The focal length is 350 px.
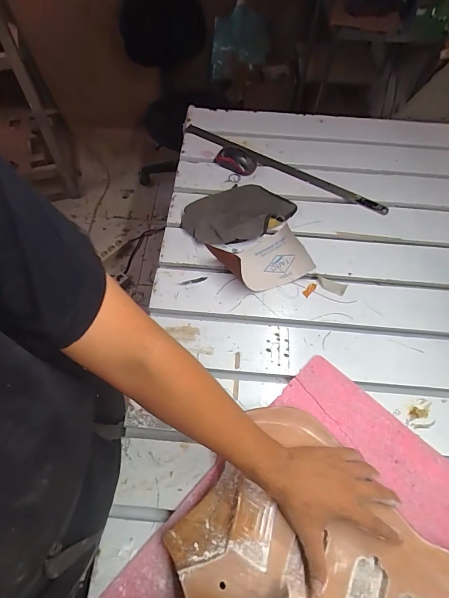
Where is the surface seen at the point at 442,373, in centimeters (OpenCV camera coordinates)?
(36.5, 12.5, 58.0)

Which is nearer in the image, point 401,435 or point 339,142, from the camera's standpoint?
point 401,435

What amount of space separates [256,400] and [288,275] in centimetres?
24.5

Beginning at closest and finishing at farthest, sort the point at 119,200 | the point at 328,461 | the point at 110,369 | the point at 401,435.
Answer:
the point at 110,369 < the point at 328,461 < the point at 401,435 < the point at 119,200

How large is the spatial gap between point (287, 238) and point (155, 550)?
540 millimetres

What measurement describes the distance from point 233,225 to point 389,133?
1.676 feet

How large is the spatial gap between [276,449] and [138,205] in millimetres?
1608

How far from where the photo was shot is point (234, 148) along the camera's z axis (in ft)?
2.68

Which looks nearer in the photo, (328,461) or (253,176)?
(328,461)

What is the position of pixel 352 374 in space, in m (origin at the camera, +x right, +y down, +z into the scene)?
(0.214, 0.127, 0.576)

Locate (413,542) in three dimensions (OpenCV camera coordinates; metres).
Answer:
(0.229, 0.295, 0.419)

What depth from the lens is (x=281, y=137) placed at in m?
0.86

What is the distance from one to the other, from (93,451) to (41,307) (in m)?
0.24

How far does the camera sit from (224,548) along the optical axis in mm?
428

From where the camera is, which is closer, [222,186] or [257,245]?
[257,245]

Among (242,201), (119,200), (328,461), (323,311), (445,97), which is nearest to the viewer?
(328,461)

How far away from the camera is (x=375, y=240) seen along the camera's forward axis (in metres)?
0.72

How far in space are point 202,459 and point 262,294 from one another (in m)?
0.30

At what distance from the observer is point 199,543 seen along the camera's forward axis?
43.0 centimetres

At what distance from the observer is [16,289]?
243 mm

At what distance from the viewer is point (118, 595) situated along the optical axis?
431mm

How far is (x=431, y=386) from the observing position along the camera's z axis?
0.57m

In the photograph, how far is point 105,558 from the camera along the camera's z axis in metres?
0.46
